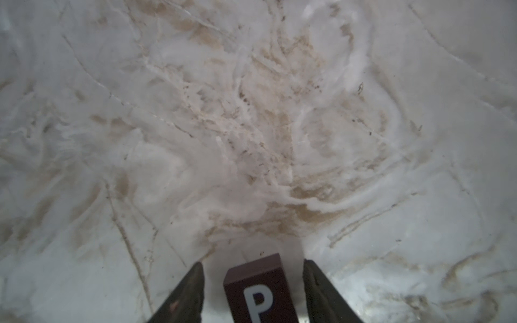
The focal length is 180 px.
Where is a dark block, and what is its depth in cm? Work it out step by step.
Location: (255, 281)
Edges: (229, 305), (288, 287)
Size in the image = sqrt((288 - 229)**2 + (305 - 287)**2) = 62 px
Physical size ~ 2.9 cm
Distance = focal length * physical size / size in the image = 180 * 2.9 / 62 = 8.4 cm
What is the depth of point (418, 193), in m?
0.10
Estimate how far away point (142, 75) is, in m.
0.11
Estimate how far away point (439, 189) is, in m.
0.10
